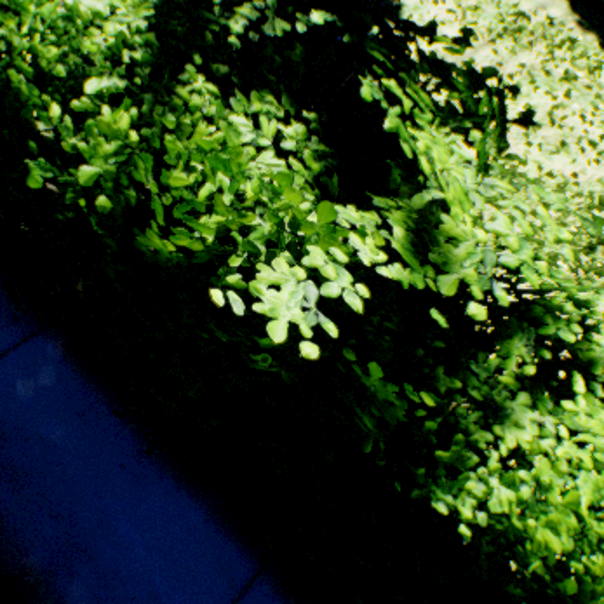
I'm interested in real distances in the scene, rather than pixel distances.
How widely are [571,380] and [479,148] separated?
38.3 inches

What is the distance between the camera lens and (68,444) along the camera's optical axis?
3.56m

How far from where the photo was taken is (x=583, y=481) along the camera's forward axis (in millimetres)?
2104

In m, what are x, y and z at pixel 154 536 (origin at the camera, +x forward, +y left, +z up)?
(3.41, 0.91, -1.42)

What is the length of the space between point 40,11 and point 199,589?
3.13 m

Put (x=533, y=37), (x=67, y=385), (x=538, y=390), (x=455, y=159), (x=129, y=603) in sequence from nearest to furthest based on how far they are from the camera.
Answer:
(x=455, y=159), (x=538, y=390), (x=129, y=603), (x=67, y=385), (x=533, y=37)

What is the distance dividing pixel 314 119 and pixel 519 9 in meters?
7.77

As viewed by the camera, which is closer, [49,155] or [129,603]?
[49,155]

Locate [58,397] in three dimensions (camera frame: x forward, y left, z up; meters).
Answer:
(3.70, 1.65, -0.64)

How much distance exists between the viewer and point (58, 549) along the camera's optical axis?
3247 mm

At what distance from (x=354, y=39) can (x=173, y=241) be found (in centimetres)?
111

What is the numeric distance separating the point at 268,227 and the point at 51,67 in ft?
4.16

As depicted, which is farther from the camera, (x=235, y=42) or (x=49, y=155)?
(x=49, y=155)

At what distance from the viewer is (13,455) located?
11.3 feet

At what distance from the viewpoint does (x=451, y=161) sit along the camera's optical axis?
7.55 feet

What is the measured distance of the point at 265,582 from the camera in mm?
3427

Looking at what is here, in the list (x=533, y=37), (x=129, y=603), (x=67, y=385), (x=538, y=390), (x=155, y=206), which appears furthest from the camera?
(x=533, y=37)

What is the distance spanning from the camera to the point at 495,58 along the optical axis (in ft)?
24.8

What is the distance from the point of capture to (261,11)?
2628 mm

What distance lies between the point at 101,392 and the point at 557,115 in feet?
21.0

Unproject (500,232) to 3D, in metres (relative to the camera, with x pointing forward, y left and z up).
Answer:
(2.05, -0.71, 0.26)

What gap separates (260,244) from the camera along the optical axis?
199 centimetres

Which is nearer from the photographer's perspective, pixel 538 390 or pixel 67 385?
pixel 538 390
